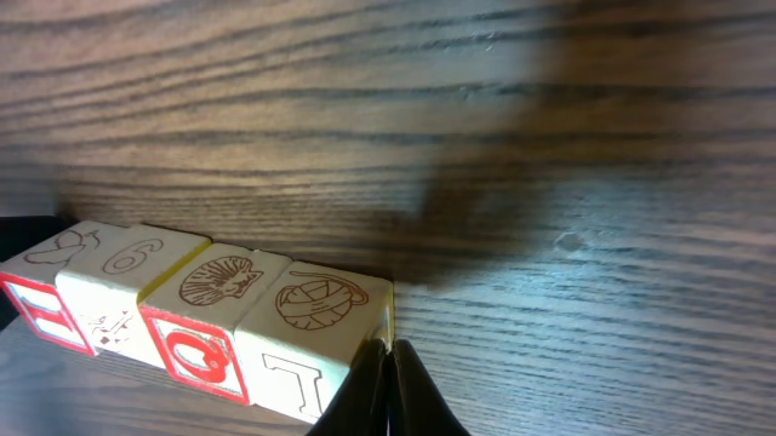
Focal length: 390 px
With a tolerance of 3 centimeters, is the gripper pointed at the shell drawing at [222, 279]? Reply YES or NO.
NO
With a tolerance of 3 centimeters, is the gripper pointed at the pale block at [192, 310]? Reply YES or NO.
NO
With a tolerance of 5 centimeters, is the gripper pointed at the numbered block at [28, 271]? Reply YES or NO.
NO
